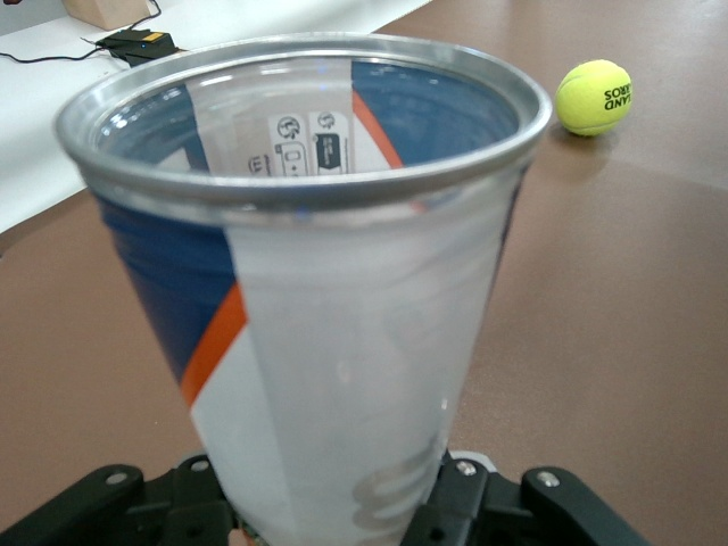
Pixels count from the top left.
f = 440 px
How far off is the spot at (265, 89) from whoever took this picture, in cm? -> Approx. 12.8cm.
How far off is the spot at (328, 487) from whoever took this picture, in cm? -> Approx. 9.5cm.
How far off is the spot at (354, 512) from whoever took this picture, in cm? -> Approx. 10.0cm.
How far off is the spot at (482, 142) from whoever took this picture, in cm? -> Approx. 11.8cm.
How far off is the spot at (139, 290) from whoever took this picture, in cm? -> Approx. 8.4cm.
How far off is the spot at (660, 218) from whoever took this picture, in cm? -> Approx. 34.4cm.
